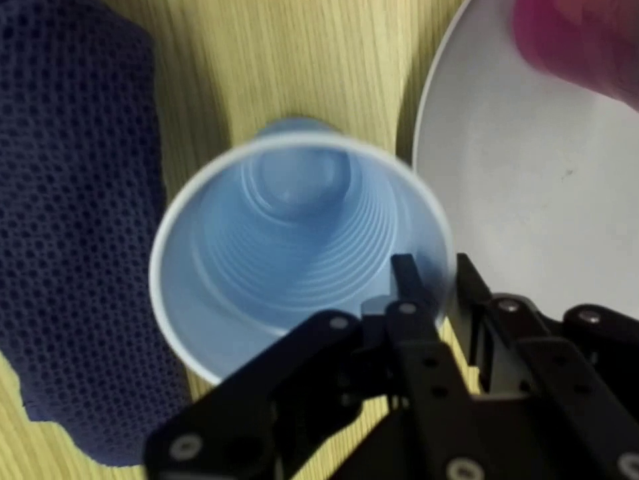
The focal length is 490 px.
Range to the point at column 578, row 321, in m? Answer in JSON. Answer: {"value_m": 0.117}
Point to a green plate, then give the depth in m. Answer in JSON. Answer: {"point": null, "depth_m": null}
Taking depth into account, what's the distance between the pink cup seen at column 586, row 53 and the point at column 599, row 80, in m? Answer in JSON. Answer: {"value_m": 0.010}
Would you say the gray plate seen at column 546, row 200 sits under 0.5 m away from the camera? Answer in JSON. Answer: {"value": true}
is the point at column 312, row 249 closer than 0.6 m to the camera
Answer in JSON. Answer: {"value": true}
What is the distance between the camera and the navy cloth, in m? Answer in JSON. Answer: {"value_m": 0.192}
